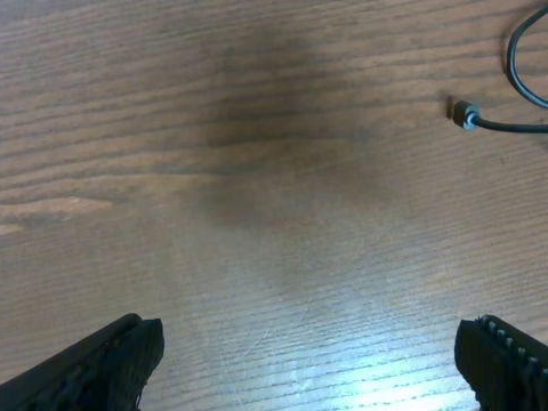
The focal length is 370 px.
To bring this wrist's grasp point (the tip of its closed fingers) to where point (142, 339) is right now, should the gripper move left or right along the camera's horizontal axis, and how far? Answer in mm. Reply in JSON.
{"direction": "left", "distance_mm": 41}

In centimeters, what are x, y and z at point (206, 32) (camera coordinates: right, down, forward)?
(-4.6, -11.9, 25.9)

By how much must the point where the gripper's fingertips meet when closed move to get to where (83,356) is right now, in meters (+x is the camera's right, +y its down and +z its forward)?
(-0.044, -0.005, -0.022)

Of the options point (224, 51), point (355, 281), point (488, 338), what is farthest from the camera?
point (224, 51)

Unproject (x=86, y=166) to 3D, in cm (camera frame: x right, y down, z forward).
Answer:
(-12.4, -2.6, 25.9)

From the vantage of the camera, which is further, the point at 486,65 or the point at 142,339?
the point at 486,65

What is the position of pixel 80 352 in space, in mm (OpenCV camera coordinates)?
(-37, 28, 74)

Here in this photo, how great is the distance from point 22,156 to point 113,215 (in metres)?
0.075

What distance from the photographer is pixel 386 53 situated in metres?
0.245

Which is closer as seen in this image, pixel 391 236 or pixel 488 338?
pixel 488 338

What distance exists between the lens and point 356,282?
23.4cm

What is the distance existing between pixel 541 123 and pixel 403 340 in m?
0.170

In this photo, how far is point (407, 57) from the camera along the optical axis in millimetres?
243

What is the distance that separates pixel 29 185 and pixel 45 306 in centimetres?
8.1

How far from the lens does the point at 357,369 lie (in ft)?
0.750

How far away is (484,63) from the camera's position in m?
0.237

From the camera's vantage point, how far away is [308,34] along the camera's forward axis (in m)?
0.252

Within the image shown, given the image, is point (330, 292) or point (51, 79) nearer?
point (330, 292)

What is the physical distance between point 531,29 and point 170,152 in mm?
260

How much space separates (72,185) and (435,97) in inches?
9.81

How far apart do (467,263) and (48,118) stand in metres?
0.295

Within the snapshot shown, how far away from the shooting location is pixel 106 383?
80mm

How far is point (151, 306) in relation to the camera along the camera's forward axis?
24.6cm

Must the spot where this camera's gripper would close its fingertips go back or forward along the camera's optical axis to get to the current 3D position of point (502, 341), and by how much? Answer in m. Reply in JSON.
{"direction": "back", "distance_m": 0.019}

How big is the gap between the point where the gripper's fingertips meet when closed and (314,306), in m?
0.145

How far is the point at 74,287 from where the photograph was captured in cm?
25.3

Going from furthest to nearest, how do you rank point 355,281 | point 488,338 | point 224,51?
point 224,51 > point 355,281 > point 488,338
